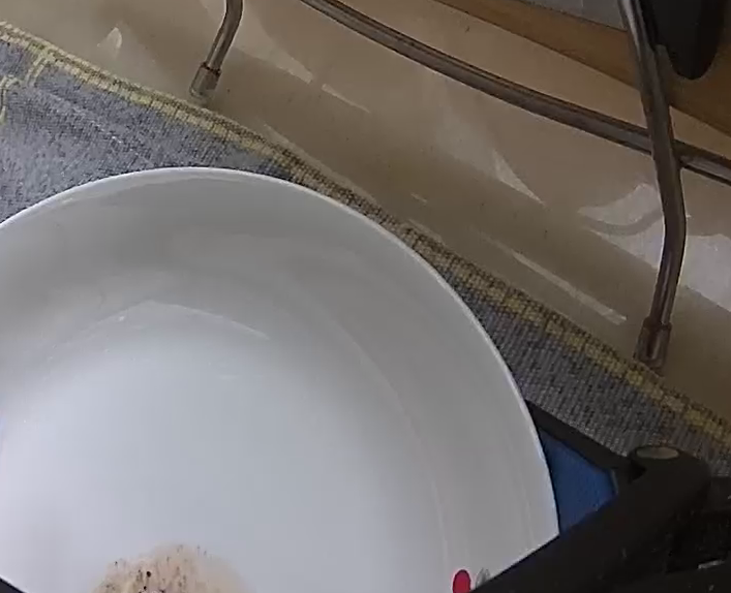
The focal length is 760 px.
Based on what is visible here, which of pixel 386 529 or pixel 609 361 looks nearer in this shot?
pixel 386 529

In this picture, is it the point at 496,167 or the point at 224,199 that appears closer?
the point at 224,199

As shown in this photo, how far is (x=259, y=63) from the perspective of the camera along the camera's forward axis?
8.53 inches

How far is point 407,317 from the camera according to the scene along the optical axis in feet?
0.44

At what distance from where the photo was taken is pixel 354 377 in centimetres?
14.7

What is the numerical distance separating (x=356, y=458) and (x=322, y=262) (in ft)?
0.12

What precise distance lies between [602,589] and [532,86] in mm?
142

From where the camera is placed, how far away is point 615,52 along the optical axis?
119 millimetres

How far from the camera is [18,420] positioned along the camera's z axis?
0.17 m

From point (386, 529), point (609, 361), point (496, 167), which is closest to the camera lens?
point (386, 529)

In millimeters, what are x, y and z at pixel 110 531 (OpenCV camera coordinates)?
(-53, 52, 155)

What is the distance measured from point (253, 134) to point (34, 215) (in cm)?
7.0

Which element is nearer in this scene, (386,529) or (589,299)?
(386,529)

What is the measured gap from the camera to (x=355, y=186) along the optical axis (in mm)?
194

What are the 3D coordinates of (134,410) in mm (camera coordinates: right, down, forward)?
(-50, 26, 163)

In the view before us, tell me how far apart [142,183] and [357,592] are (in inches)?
3.63

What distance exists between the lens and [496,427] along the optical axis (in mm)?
120

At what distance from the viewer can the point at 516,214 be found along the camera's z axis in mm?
179

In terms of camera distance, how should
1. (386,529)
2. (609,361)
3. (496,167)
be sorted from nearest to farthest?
(386,529) → (609,361) → (496,167)

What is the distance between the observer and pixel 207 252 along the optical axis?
0.16 meters

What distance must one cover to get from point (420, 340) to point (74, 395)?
0.273ft

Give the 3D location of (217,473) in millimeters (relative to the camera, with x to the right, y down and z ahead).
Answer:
(-29, 37, 154)

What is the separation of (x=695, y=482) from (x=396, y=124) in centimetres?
13.2
